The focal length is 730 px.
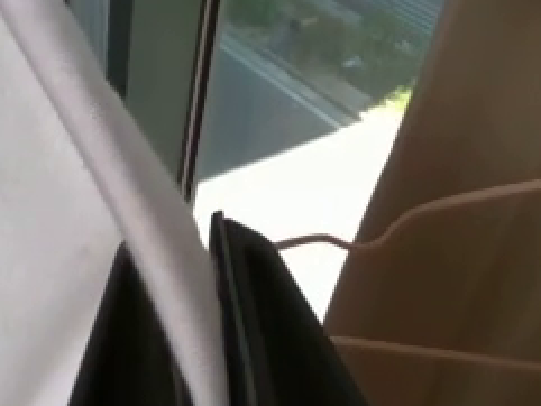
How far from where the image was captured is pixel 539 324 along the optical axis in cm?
67.3

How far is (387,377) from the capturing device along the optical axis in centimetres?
88.3

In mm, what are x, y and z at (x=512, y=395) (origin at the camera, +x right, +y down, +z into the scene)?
(229, 187, 729)

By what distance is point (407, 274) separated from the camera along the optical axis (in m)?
0.79

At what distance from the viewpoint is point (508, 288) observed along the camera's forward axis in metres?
0.70

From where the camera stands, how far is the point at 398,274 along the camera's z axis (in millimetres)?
789

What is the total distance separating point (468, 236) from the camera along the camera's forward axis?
73.1 cm

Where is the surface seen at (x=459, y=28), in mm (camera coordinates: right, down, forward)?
(151, -142, 647)

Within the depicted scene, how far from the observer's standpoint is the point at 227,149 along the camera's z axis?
135.8 centimetres

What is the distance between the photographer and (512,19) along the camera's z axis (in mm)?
612

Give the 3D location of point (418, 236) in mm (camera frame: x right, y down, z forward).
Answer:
(143, 35, 753)

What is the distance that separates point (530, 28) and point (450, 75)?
84mm

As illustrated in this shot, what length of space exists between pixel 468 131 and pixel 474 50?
71 mm

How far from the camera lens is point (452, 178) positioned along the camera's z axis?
70.9 centimetres
